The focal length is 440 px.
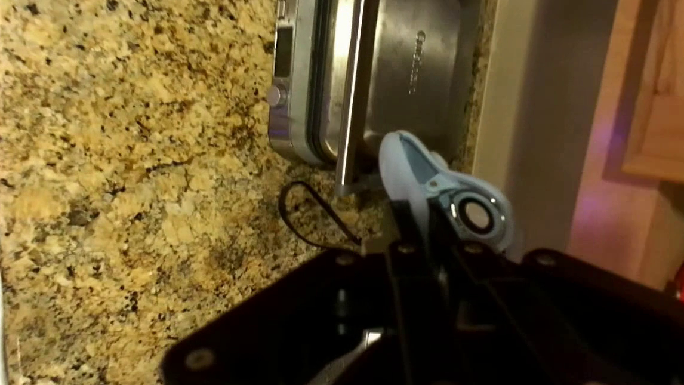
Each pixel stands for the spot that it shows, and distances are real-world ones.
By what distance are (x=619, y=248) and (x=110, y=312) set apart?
606mm

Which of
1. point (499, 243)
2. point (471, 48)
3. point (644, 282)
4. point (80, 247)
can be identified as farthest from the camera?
point (471, 48)

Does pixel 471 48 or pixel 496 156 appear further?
pixel 496 156

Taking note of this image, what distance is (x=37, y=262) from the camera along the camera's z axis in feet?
1.782

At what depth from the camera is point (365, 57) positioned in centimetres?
51.0

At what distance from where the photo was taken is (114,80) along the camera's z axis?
543 millimetres

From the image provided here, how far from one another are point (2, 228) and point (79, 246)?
0.083 metres

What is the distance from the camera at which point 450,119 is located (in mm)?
637

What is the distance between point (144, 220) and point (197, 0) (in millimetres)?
301

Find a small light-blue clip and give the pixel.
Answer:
(397, 162)

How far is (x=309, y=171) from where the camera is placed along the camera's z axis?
0.704 metres

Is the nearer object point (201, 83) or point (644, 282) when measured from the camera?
point (644, 282)

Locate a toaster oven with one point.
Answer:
(424, 65)

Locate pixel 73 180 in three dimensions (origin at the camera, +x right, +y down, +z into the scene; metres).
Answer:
(-0.336, -0.015, 0.544)

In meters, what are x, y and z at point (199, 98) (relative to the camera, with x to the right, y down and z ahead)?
(-0.195, -0.128, 0.597)

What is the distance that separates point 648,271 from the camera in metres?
0.241

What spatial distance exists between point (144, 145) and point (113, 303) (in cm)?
22.3

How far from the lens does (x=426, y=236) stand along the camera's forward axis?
156 millimetres

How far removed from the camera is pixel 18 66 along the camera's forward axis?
495mm
